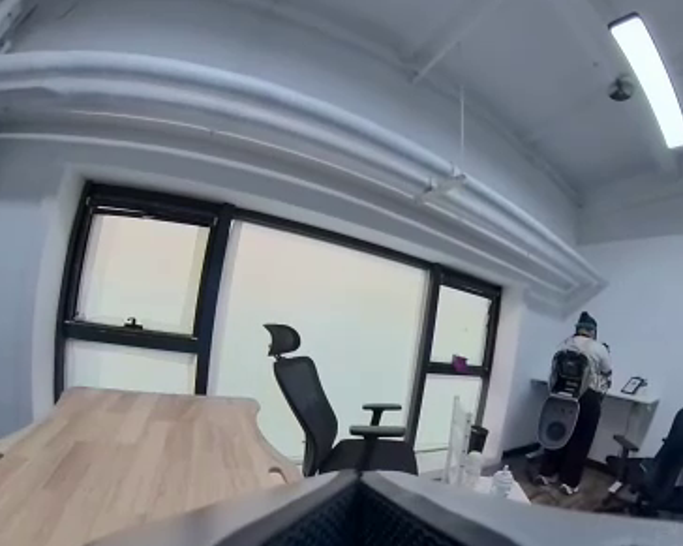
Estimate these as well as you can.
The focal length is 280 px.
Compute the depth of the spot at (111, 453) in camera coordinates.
The distance between the lens and the spot at (111, 453) is 0.46 meters.
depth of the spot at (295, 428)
The distance between the lens and the spot at (295, 428) is 1.80 meters.
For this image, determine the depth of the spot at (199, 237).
The spot at (199, 237) appears at a camera distance of 1.74 meters.
